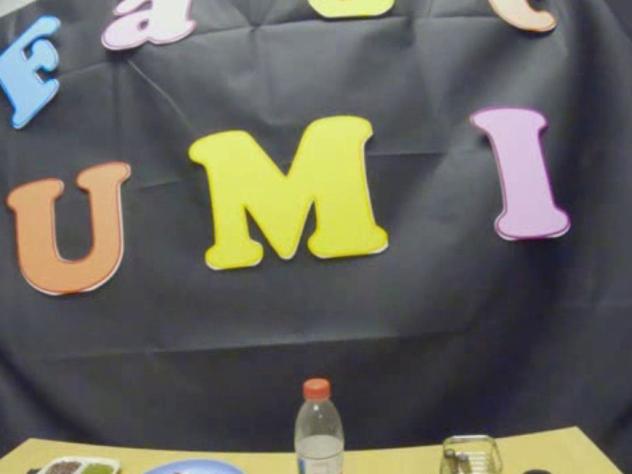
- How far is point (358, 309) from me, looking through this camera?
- about 81.6cm
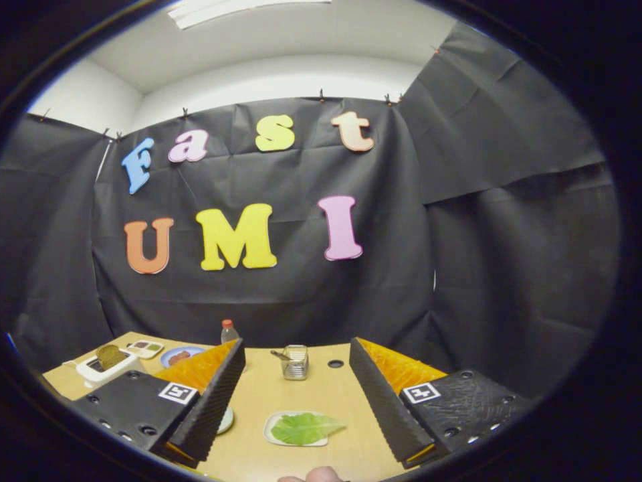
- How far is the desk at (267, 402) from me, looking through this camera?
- about 40.1cm
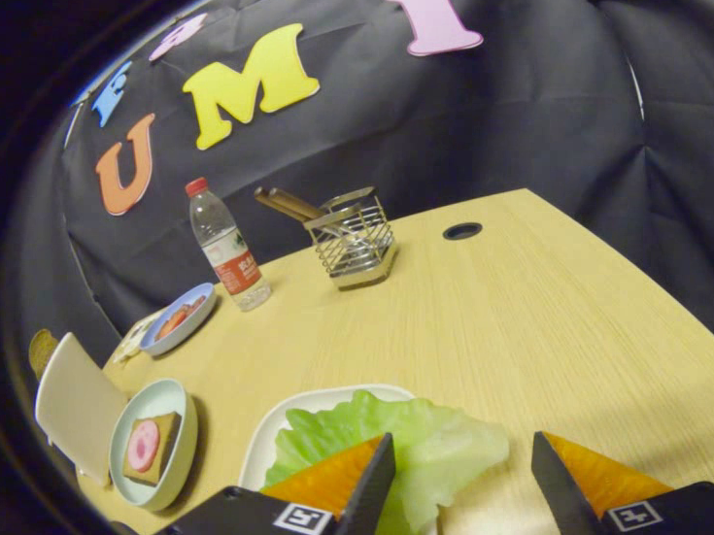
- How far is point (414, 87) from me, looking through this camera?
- about 58.3cm
